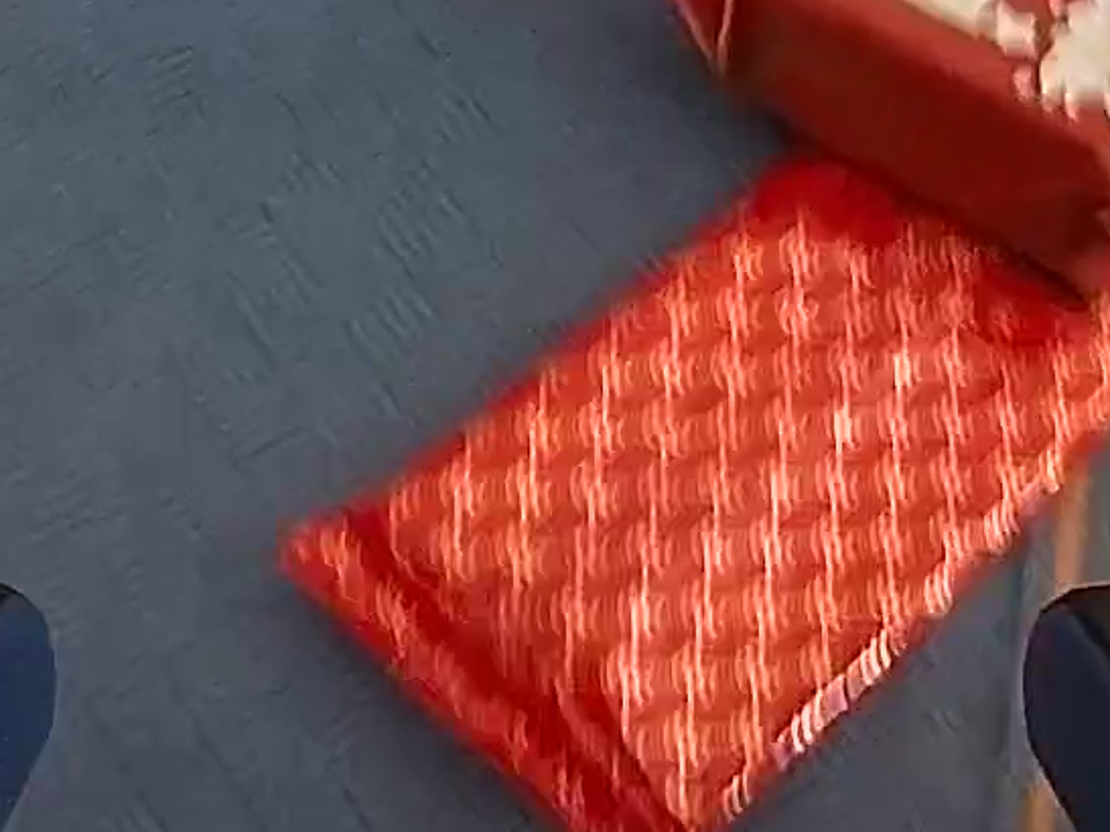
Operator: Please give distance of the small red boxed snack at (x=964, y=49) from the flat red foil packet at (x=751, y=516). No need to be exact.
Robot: I get 6 centimetres.
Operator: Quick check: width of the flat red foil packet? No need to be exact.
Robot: Maybe 6 centimetres.
